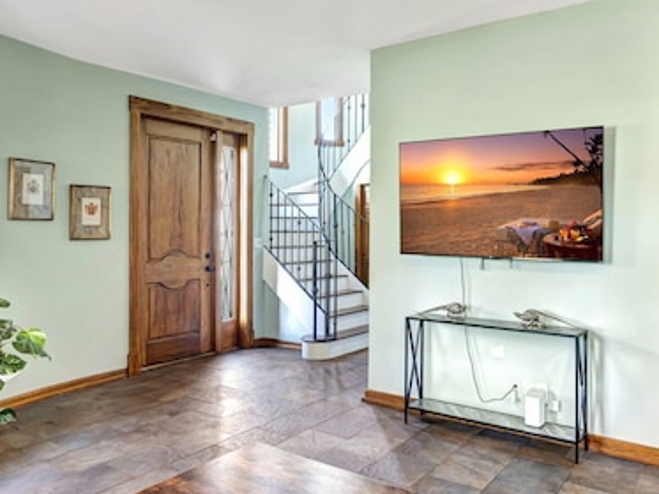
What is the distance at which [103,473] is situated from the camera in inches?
128

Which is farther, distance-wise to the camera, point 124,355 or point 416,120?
point 124,355

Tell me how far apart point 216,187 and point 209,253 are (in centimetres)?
69

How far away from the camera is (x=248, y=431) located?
12.4 feet

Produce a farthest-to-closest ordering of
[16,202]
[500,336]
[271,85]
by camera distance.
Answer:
[271,85]
[16,202]
[500,336]

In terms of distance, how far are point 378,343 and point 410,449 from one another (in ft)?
3.24

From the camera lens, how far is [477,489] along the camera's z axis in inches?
109

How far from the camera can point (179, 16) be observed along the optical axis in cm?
370

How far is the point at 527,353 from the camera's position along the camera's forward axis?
3.38 metres

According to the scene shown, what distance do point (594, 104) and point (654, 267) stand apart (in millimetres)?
1017

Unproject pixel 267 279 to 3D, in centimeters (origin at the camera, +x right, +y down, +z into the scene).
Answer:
(-65, 35, 631)

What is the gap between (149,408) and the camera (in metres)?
4.33

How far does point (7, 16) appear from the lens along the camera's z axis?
3935 mm

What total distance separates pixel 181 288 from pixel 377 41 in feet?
10.4

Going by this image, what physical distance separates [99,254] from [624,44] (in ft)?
14.4

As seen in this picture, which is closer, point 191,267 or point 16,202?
point 16,202

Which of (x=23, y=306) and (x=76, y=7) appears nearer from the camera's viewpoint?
(x=76, y=7)

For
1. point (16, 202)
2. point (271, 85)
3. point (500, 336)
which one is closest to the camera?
point (500, 336)

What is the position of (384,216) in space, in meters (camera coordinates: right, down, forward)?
(0.42, -0.23, 4.08)

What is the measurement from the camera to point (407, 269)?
3.98 metres

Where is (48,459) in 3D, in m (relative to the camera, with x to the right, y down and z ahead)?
(-1.56, 1.20, 3.49)

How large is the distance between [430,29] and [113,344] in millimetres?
3771

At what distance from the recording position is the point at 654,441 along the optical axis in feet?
9.53
